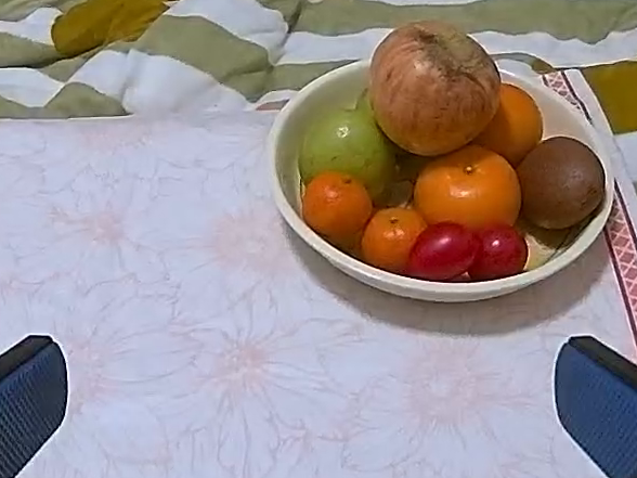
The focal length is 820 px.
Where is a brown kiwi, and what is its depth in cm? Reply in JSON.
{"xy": [562, 182], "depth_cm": 42.0}
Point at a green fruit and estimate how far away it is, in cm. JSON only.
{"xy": [346, 152], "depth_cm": 44.2}
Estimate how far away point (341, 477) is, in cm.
34.8
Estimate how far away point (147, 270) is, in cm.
44.1
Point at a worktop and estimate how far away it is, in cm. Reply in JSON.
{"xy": [186, 301], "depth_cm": 42.5}
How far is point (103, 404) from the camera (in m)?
0.376
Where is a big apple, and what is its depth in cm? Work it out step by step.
Position in the image: (436, 90)
Edge pixels: (382, 40), (478, 136)
Size in the image = √((478 - 382)² + (136 - 40)²) = 136 px
Actual size ≈ 7.0 cm
Distance = focal length · actual size / size in the image = 820 · 7.0 / 136 = 42.2 cm
